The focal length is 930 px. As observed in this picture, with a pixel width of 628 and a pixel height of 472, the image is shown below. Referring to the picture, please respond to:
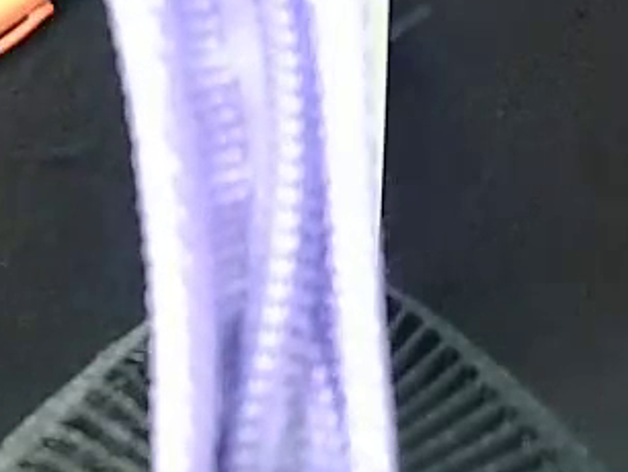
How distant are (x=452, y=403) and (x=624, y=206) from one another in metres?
0.175

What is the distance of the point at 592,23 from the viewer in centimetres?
25.6

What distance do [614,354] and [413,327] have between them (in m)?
0.169

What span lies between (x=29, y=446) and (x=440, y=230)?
0.177 meters

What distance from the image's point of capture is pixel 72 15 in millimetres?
254

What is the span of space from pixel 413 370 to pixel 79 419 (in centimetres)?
3.7

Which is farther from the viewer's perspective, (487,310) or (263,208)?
(487,310)

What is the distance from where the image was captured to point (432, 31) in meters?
0.256

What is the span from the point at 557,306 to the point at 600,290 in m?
0.013

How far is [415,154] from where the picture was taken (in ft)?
0.851

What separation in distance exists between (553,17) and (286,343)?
182 millimetres

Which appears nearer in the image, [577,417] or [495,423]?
[495,423]

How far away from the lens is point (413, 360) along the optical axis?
0.110 meters

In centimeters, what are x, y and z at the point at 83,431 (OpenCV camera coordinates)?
(-2.4, 2.0, 10.1)

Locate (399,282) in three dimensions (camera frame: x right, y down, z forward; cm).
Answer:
(2.4, 1.3, 26.2)

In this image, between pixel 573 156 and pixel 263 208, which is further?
pixel 573 156

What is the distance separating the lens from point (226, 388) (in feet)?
0.337

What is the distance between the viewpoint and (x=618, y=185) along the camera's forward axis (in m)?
0.261

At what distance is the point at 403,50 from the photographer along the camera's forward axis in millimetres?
257

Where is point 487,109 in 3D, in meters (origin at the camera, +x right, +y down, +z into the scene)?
(0.049, -0.035, 0.259)

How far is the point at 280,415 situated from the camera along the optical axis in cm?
10.5
